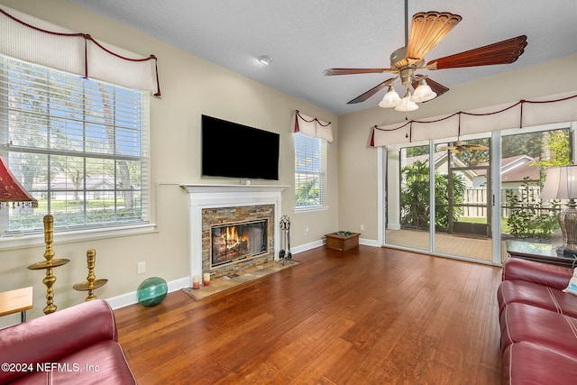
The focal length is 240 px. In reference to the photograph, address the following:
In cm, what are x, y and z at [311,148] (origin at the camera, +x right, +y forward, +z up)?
(48, 496, 92)

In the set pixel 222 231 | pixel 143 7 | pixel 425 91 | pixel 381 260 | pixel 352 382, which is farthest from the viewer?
pixel 381 260

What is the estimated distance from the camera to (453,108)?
4.05 meters

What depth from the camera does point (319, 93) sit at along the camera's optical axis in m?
4.28

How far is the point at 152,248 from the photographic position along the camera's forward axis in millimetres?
2703

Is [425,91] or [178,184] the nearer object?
[425,91]

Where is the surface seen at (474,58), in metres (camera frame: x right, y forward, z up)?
(1.38, 1.76, 1.00)

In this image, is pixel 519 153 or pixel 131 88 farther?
pixel 519 153

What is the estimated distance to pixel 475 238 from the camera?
13.7 feet

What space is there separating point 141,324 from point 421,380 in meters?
2.28

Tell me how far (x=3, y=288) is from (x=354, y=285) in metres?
3.35

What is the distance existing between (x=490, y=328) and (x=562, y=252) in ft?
3.52

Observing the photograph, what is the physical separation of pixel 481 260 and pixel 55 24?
6120 millimetres

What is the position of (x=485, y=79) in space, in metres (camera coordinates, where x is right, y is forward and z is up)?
(3.10, 3.74, 1.78)

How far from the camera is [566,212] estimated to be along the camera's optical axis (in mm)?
2408

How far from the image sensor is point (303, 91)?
13.8 feet

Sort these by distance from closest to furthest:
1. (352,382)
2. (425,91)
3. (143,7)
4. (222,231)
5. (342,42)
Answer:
(352,382) → (425,91) → (143,7) → (342,42) → (222,231)

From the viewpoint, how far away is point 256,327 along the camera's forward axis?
6.91ft

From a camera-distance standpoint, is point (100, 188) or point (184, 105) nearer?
point (100, 188)

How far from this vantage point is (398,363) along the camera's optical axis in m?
1.67

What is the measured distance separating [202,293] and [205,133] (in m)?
1.98

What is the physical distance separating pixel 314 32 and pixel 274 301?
9.82 ft

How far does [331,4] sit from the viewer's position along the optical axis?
2229 millimetres
